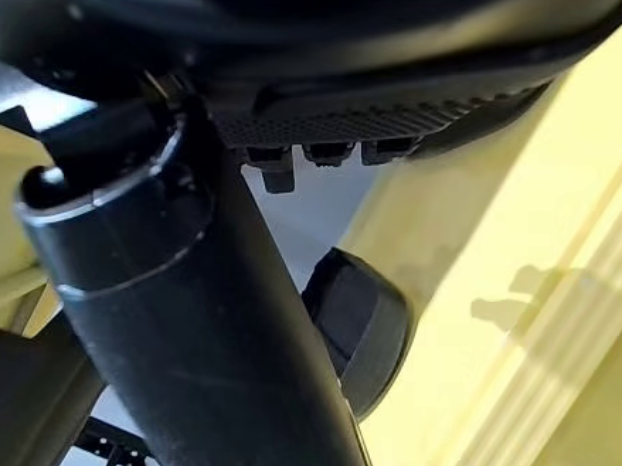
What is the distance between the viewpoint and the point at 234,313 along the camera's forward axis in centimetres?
6.5

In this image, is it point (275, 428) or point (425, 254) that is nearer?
point (275, 428)

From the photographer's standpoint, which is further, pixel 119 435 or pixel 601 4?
pixel 119 435

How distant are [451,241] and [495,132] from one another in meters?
0.12

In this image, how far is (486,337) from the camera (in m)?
0.29

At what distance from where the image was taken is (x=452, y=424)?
278 mm

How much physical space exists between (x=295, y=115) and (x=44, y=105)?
0.04 meters

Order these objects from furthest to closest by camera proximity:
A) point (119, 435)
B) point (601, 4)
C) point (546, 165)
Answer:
point (119, 435) → point (546, 165) → point (601, 4)

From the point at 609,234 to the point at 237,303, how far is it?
261mm

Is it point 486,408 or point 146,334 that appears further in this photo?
point 486,408

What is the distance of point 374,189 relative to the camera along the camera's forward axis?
0.69m

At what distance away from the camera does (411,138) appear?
0.09 meters

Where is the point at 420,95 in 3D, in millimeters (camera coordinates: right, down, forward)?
(15, -20, 63)

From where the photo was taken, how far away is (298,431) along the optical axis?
73mm

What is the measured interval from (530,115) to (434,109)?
373 millimetres

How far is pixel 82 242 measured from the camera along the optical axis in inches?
2.28

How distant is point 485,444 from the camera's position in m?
0.26

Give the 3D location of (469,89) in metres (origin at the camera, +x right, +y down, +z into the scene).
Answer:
(0.022, -0.020, 0.063)

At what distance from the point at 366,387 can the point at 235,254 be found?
1.065ft

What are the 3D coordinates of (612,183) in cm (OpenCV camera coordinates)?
(17.7, -2.9, 26.8)

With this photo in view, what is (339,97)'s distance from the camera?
62 mm

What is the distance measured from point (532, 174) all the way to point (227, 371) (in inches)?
13.25

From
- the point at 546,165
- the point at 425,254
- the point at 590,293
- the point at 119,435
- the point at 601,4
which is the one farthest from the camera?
the point at 119,435
